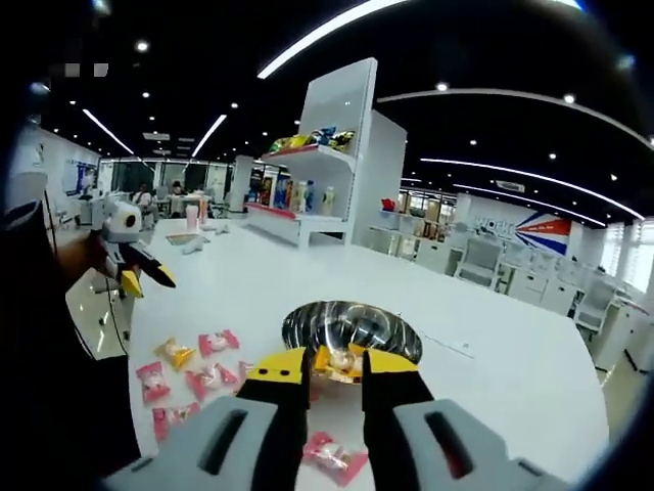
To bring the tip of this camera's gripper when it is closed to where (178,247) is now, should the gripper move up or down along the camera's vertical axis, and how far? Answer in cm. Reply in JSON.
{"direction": "up", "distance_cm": 5.5}

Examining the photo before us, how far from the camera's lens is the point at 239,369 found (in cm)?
27.0

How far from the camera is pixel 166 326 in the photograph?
30.3 cm

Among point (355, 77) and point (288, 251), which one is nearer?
point (288, 251)

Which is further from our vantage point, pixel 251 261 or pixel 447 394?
pixel 251 261

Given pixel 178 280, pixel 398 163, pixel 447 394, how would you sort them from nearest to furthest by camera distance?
pixel 447 394 → pixel 178 280 → pixel 398 163

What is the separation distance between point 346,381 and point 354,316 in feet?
0.524

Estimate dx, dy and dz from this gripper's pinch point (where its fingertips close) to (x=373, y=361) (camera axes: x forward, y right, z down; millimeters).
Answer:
(-37, 6, -1)

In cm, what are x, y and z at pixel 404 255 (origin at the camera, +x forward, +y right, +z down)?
(291.8, 94.8, 11.6)

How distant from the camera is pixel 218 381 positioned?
0.731ft

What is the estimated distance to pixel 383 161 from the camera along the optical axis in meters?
3.162

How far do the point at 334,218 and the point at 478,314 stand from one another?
0.903 m

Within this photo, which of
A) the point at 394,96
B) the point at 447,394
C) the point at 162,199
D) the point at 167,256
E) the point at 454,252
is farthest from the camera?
the point at 162,199

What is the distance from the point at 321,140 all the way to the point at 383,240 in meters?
2.167

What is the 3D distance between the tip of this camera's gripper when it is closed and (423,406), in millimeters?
76

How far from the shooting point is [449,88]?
74.48 inches

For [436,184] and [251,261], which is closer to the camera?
[251,261]

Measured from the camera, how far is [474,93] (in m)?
1.758

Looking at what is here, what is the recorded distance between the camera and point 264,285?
594 mm

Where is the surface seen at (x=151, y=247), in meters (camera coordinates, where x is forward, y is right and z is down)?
(0.697, -0.817, 0.000)

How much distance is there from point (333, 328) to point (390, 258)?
0.895 metres

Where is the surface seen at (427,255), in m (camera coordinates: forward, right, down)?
(2.351, 1.059, 0.096)

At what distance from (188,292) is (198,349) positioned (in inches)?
9.12

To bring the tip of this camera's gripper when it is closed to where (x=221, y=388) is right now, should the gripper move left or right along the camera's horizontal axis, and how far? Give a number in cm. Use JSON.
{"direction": "left", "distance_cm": 17.3}

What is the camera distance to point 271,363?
77 mm

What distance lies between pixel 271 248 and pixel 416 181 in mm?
6043

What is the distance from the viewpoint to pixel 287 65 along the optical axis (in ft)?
7.104
